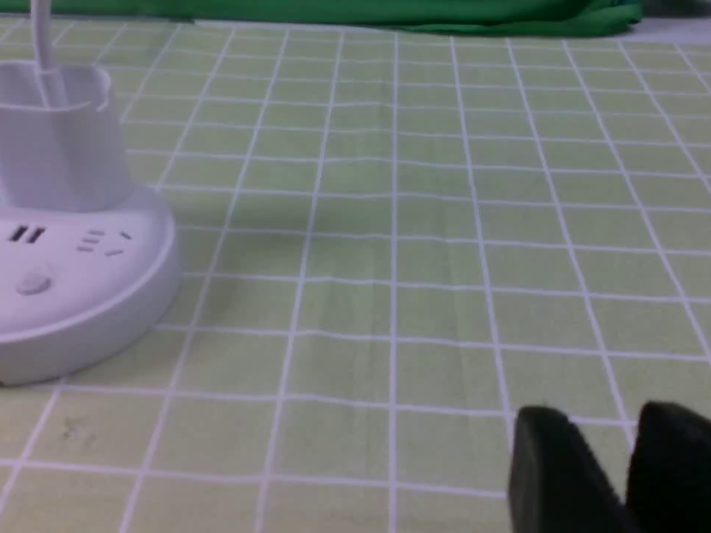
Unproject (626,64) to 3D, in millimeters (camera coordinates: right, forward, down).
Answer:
(225, 563, -167)

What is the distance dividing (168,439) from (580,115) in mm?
372

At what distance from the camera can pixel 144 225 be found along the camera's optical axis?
0.33m

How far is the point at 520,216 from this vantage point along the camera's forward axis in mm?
393

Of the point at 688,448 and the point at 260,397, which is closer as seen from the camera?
the point at 688,448

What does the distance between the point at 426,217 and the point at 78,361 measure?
203 millimetres

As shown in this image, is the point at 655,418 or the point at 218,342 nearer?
the point at 655,418

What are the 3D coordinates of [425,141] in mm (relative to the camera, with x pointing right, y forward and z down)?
(48, 458, -85)

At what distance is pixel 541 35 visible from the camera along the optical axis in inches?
23.84

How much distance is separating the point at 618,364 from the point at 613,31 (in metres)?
0.42

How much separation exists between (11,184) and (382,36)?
0.37 m

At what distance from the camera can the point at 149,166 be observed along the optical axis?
42.8 cm

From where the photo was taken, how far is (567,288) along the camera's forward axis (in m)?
0.35

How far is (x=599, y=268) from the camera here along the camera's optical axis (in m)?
0.36

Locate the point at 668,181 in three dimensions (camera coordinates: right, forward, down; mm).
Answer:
(197, 427, -53)

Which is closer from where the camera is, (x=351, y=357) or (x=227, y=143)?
(x=351, y=357)

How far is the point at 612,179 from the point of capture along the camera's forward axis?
1.399ft

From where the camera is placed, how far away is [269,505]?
0.25 meters

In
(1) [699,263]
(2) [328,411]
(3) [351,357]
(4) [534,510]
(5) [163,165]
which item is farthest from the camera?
(5) [163,165]

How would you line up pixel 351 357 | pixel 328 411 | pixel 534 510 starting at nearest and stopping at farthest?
pixel 534 510 → pixel 328 411 → pixel 351 357

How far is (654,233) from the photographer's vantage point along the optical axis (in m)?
0.38

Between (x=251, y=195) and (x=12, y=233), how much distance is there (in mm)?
134

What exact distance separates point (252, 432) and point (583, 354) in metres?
0.15
